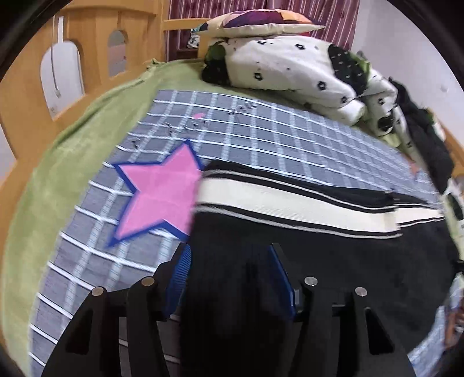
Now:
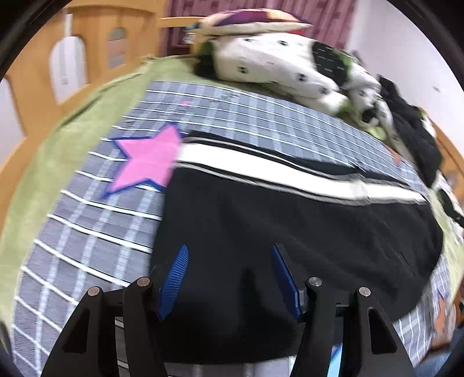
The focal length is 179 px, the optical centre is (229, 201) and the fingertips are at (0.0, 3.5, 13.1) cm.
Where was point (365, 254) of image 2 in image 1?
[394, 293]
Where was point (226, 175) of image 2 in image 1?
[260, 219]
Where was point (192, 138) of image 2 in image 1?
[217, 170]
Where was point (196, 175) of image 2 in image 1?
[227, 222]
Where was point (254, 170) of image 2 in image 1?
[290, 211]
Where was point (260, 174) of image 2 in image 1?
[297, 215]
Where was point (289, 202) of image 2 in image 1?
[328, 245]
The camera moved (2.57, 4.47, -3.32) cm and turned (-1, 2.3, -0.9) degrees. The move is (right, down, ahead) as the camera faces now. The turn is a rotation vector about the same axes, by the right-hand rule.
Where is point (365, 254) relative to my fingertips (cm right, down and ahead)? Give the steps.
Same point in image 1: (394, 293)
Lens distortion: too large to triangulate
Depth by eye ≈ 15.8 cm
Right of the camera ≈ 16.2 cm
Down from the camera ≈ 6.3 cm
Offset = (right, down, depth) - fingertips = (16.2, 6.3, 15.8) - (0.0, 3.5, 13.1) = (16.2, 2.8, 2.7) cm
Between the fingers? no
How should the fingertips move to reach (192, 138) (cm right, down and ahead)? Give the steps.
Same point in image 1: (217, 170)
Lens distortion: too large to triangulate
Depth by eye ≈ 20.7 cm
Right of the camera ≈ -4.5 cm
Down from the camera ≈ -7.7 cm
Offset = (right, down, depth) - fingertips = (-4.5, -7.7, 20.7) - (0.0, 3.5, 13.1) = (-4.5, -11.2, 7.6) cm
Between the fingers? no
